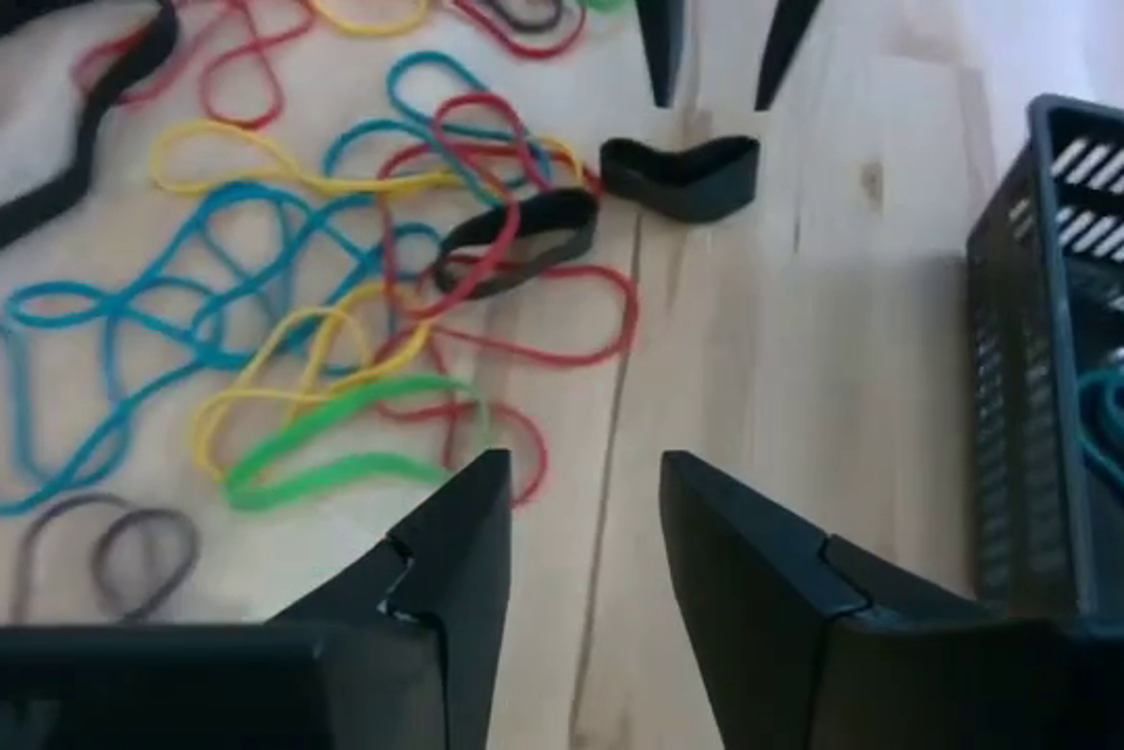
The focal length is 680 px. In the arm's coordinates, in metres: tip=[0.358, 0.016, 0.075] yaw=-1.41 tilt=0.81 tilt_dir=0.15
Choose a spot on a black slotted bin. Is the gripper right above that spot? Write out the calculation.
Black slotted bin: at (1089, 236)
Where the gripper would land: (571, 574)
Error right in the image ≈ 0.174 m
Error up in the image ≈ 0.107 m
Image right, in the arm's axes = (cos(yaw), sin(yaw)) = (cos(-1.41), sin(-1.41)) = (0.160, -0.987)
Image up, in the arm's axes = (-sin(yaw), cos(yaw)) = (0.987, 0.160)
Move = error right × image right + error up × image up = 0.174 × (0.160, -0.987) + 0.107 × (0.987, 0.160) = (0.133, -0.155) m
Goal = tip + move = (0.358, 0.016) + (0.133, -0.155) = (0.491, -0.139) m
Length of the move = √(0.133² + (-0.155)²) = 0.204 m
Lined up (within 0.02 m)? 0.204 ≥ 0.02, so no
